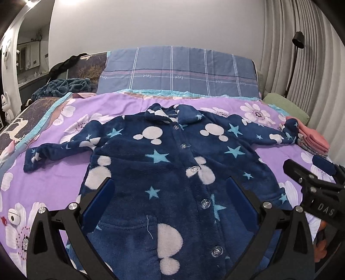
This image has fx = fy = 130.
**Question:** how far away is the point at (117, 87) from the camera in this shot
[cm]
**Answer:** 88.9 cm

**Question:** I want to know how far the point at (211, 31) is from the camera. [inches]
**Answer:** 38.7 in

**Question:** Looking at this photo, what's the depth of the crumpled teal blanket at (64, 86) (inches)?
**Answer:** 30.2 in

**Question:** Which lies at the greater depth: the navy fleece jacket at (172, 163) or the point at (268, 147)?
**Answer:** the point at (268, 147)

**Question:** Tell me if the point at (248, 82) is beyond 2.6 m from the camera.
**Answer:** no

